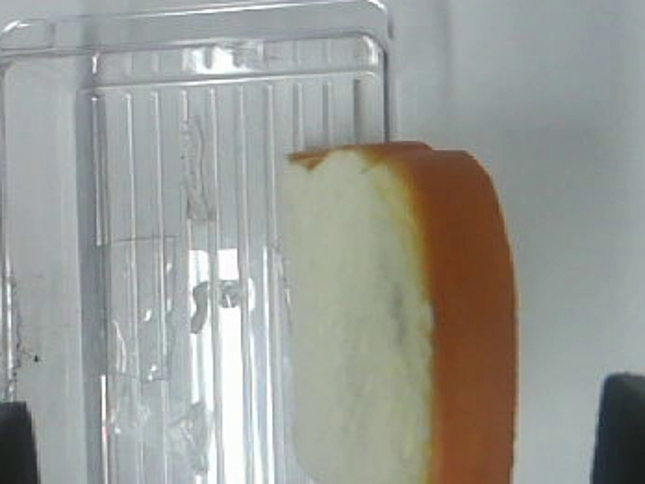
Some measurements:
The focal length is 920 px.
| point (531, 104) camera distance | 314 millimetres |
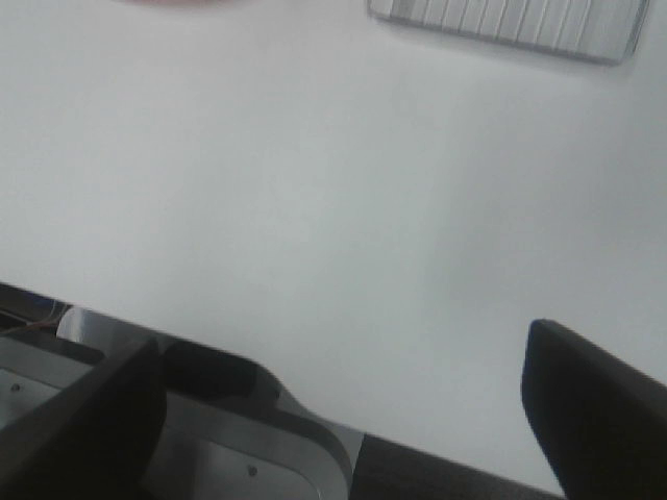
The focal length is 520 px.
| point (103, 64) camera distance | 352 millimetres |
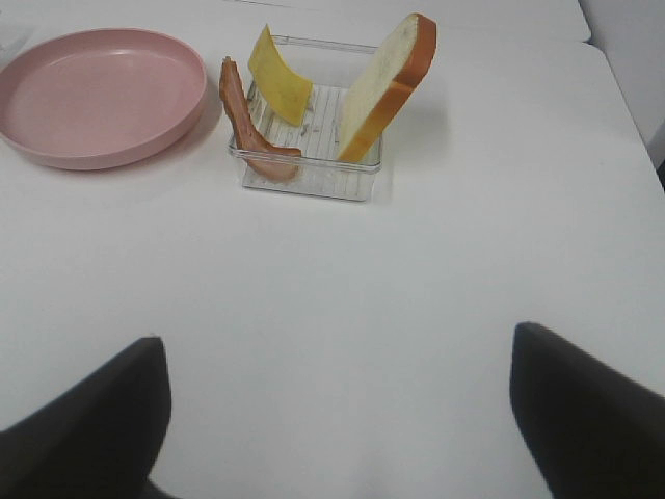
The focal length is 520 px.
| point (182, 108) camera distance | 533 millimetres |
